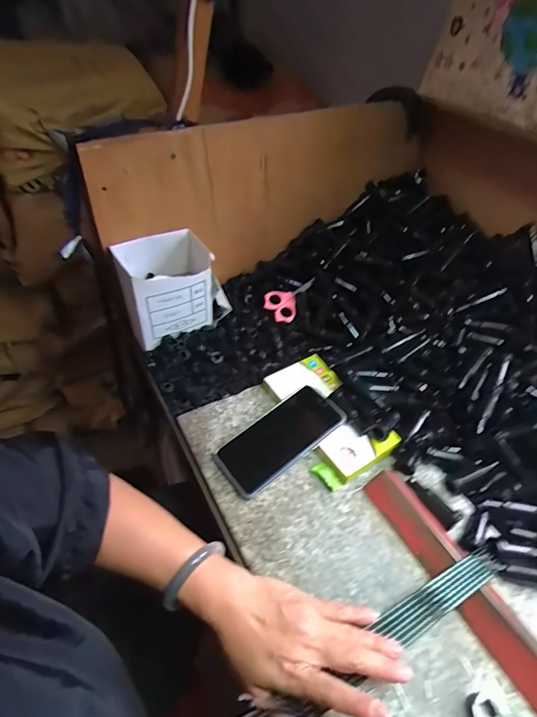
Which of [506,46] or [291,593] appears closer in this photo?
[291,593]

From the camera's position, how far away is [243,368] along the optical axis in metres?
0.608

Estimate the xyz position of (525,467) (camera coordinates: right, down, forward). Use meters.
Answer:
(0.300, 0.127, 0.458)

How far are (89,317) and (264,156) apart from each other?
70.2 centimetres

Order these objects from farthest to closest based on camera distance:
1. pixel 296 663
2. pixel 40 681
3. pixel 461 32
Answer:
pixel 461 32 > pixel 296 663 > pixel 40 681

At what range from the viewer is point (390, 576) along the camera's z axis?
404 mm

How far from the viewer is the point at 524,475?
45.7cm

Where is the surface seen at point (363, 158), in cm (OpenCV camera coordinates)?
(17.7, -37.4, 73.4)

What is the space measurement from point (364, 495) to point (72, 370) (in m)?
0.983

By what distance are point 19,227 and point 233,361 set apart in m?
0.708

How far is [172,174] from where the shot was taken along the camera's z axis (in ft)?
1.740

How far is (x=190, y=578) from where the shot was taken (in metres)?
0.355

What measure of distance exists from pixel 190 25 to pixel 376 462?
1.821 ft

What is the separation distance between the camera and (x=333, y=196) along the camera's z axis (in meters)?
0.758

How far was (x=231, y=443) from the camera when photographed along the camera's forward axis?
49.1cm

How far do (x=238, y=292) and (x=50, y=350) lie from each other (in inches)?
26.82

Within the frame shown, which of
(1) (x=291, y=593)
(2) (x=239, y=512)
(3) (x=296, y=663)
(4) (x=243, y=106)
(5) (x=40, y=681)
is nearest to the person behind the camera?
(5) (x=40, y=681)

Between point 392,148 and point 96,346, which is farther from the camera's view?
point 96,346

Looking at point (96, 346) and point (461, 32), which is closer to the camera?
point (461, 32)

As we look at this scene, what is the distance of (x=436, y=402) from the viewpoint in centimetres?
50.7

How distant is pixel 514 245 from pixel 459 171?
0.548 ft

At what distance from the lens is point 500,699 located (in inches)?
13.41

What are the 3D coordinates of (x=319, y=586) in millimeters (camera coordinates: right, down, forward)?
(51, 228, 393)
